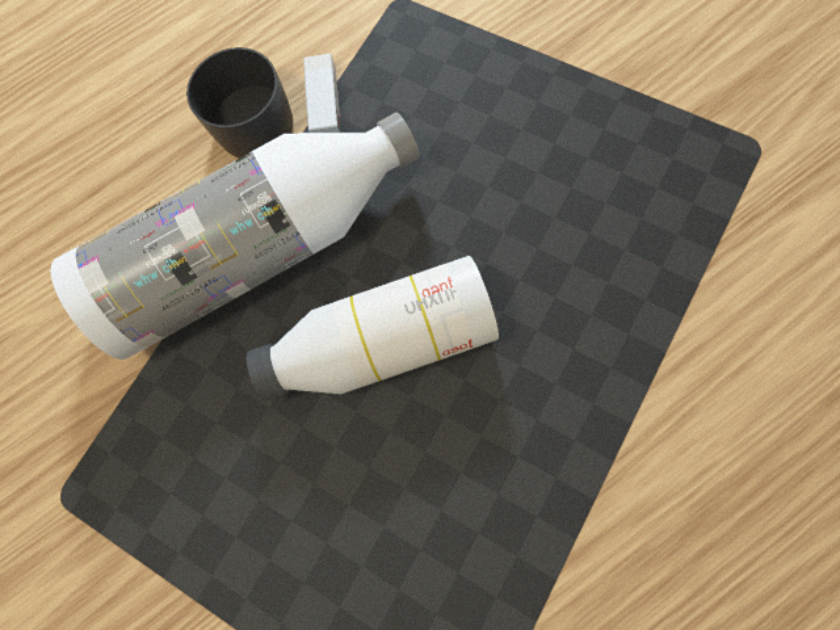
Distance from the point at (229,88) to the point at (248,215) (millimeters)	140
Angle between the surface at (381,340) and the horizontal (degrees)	25
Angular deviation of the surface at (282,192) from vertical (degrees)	68
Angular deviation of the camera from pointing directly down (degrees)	17
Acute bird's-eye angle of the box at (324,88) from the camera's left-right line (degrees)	83
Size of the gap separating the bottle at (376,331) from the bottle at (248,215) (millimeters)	33
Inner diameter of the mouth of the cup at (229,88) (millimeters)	55
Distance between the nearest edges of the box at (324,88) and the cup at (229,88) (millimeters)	12
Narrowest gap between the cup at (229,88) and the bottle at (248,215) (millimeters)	23
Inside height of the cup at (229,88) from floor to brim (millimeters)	35
